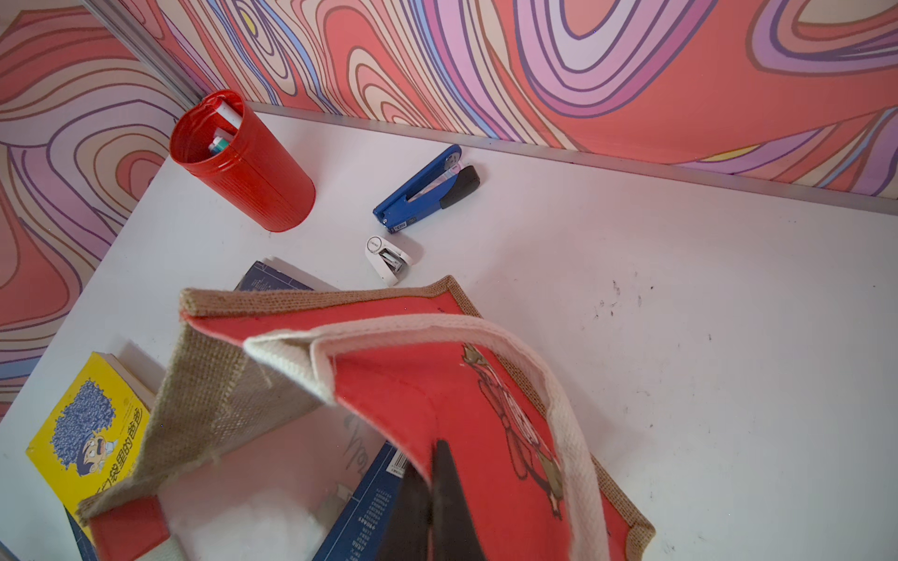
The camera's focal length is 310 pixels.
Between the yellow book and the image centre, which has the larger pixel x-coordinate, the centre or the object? the centre
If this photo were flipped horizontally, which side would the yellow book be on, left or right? right
